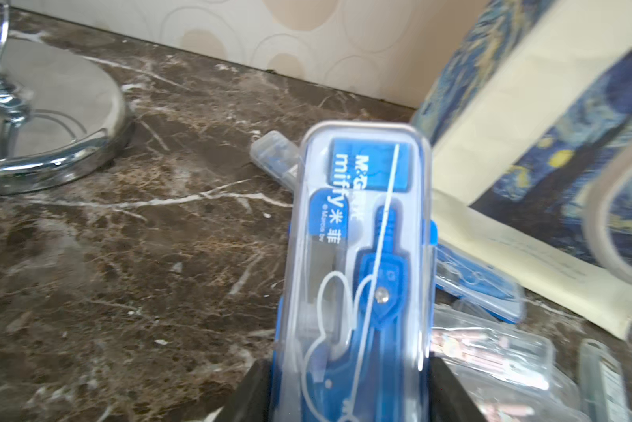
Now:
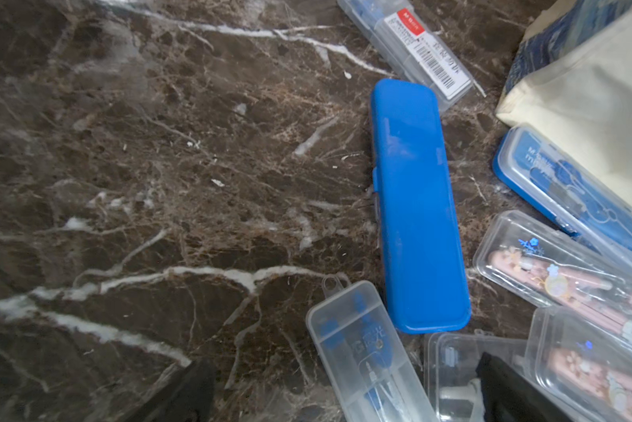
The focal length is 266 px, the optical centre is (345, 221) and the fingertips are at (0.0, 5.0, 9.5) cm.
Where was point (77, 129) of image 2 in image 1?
[11, 330]
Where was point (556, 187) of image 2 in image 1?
[438, 265]
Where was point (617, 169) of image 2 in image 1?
[470, 238]
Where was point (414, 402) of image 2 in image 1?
out of view
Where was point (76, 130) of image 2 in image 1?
[10, 332]
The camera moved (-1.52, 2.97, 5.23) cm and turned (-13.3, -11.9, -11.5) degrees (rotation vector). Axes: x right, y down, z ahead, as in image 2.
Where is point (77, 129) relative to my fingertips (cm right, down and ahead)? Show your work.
Match in image 1: (11, 330)
Lens distortion: small, but non-square pixels can throw off triangulation
Depth by eye ≈ 14.6 cm
Right of the camera ≈ -14.8 cm
Down from the camera ≈ -4.8 cm
Offset = (right, down, depth) − fingertips = (-14.8, -4.8, 14.6) − (0.0, 5.0, 9.5) = (-14.8, -9.8, 5.1) cm
Would closing now pinch that exact spot? no
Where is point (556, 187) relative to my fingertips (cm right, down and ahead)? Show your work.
Match in image 1: (438, 265)
Lens distortion: small
Corrected for the turn = (438, 265) rotated by (13.3, 11.9, 11.5) degrees = (497, 229)
Disparity in x = 497 − 556 = -59 px
Pixels from centre = 497 − 345 = 152 px
Depth = (focal length × move right − pixels from centre × move ahead) ÷ disparity = (266 × (-1.52) − 152 × 5.23) ÷ (-59) = (-404.32 − 794.96) ÷ (-59) = -1199.28 ÷ (-59) = 20.3 cm
Right of the camera = (x − centre x) × depth ÷ focal length = (556 − 345) × 20.3 ÷ 266 = 16.1 cm
Down from the camera = (y − centre y) × depth ÷ focal length = (187 − 221) × 20.3 ÷ 266 = -2.6 cm
Offset = (right, down, depth) − fingertips = (16.1, -2.6, 20.3) − (0.0, 5.0, 9.5) = (16.1, -7.6, 10.8) cm
Would closing now pinch that exact spot? no
